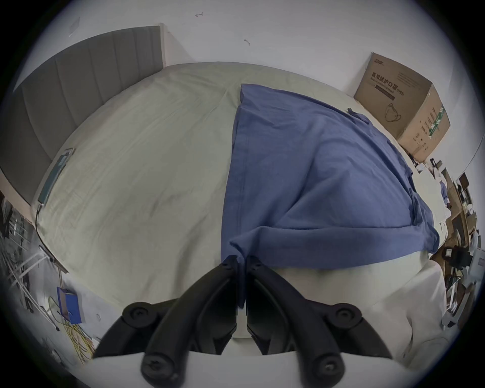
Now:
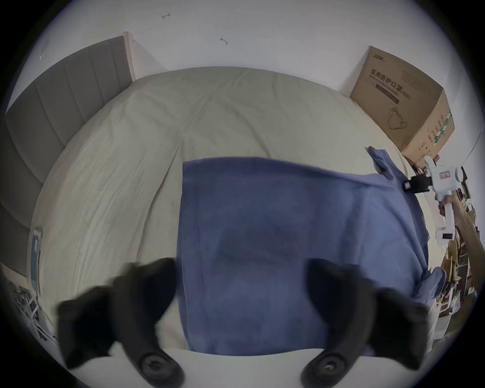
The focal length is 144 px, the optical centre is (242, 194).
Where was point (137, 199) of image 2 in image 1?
[197, 111]
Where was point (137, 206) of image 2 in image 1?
[198, 113]
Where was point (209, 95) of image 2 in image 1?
[240, 77]
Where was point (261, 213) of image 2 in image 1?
[282, 120]
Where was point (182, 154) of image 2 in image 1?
[228, 97]
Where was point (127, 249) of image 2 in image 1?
[187, 129]
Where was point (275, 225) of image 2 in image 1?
[291, 127]
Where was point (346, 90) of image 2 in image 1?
[350, 91]
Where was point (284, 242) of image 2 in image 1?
[297, 135]
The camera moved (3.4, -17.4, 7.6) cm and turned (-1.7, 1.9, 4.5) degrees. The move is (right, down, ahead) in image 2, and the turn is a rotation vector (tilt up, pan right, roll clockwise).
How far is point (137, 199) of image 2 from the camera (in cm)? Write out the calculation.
Match in image 1: (197, 111)
Lens distortion: too large to triangulate
Depth ≈ 16.3 cm
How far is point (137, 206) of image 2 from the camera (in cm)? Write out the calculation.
Match in image 1: (198, 113)
Lens distortion: too large to triangulate
Depth ≈ 15.9 cm
